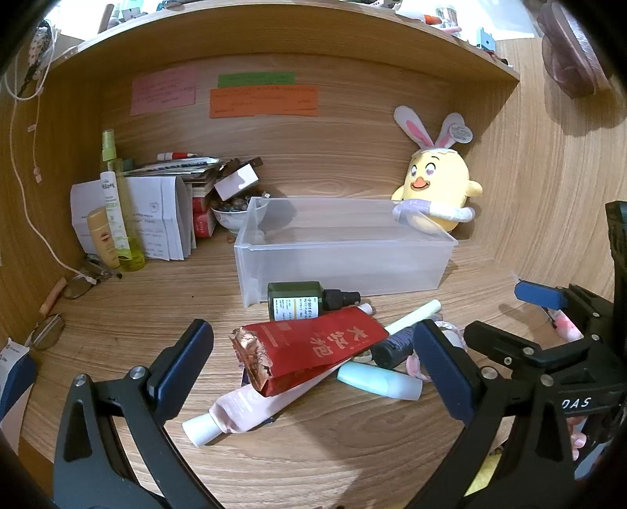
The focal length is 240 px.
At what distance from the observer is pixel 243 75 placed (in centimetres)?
35.0

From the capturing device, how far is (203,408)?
148mm

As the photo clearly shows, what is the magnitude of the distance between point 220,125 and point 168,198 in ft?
0.654

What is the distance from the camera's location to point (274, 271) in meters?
0.246

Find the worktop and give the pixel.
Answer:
(117, 325)

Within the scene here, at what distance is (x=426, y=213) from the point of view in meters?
0.388

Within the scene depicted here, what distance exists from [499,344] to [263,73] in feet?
1.671

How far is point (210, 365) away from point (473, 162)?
22.27 inches

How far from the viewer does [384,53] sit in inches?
12.28

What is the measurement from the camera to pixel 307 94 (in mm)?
392

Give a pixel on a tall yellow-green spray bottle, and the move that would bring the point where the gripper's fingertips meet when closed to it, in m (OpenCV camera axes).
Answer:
[117, 204], offset (-0.277, -0.104, 0.121)

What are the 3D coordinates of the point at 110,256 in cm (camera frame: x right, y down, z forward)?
(-32.2, 0.5, 28.2)

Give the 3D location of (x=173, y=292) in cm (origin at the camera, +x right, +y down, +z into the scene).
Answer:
(-18.1, 5.1, 27.1)

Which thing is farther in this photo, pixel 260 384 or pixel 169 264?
pixel 169 264

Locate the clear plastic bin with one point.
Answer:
[345,266]

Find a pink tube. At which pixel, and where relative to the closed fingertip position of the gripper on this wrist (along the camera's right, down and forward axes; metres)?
(250, 403), offset (-0.045, 0.075, 0.016)

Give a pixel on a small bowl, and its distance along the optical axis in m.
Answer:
(234, 213), 0.374 m

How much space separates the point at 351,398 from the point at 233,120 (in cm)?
47.0

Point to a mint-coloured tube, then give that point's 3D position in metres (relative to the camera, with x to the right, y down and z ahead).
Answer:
[378,384], at (0.052, 0.105, 0.166)

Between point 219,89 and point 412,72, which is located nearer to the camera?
point 219,89

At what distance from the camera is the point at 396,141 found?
46.9cm

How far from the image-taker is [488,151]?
35.4 centimetres

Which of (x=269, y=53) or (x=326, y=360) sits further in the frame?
(x=269, y=53)
